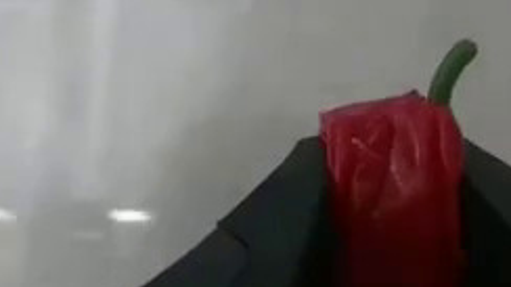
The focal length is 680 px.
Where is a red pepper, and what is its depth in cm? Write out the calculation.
Location: (390, 137)
Edges: (334, 198), (457, 205)
Size in pixels = √((457 − 334)² + (205 − 198)²) = 123 px
Real size ≈ 1.6 cm
Depth = focal length × real size / size in pixels = 680 × 1.6 / 123 = 8.8 cm
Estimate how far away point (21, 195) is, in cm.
14.9
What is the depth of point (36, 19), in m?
0.155
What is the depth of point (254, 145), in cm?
15.7
